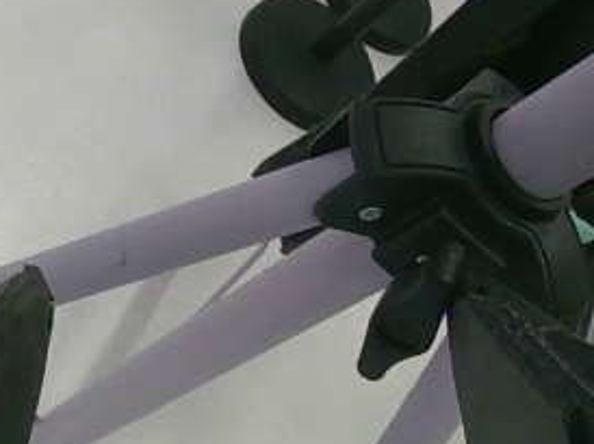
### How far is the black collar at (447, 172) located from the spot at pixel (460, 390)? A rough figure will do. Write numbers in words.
Four centimetres

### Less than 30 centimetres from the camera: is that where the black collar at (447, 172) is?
Yes

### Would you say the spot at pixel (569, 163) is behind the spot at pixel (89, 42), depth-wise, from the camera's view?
No

